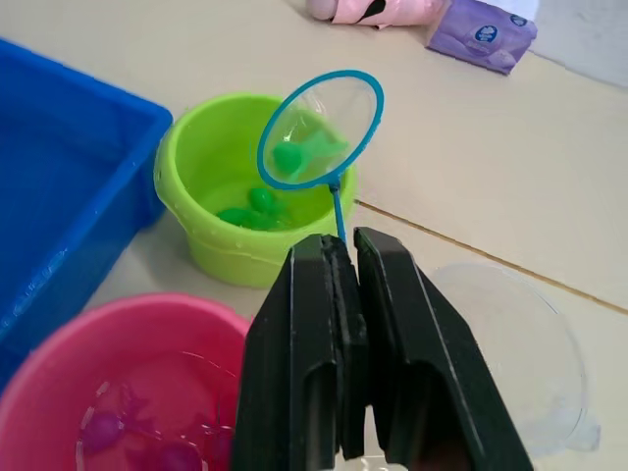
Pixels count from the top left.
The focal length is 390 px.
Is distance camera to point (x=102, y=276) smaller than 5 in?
No
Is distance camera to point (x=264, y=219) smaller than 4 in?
No
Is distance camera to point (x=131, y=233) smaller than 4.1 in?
No
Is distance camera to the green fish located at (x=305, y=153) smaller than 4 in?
No
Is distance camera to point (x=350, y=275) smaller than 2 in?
No
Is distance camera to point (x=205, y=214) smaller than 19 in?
Yes
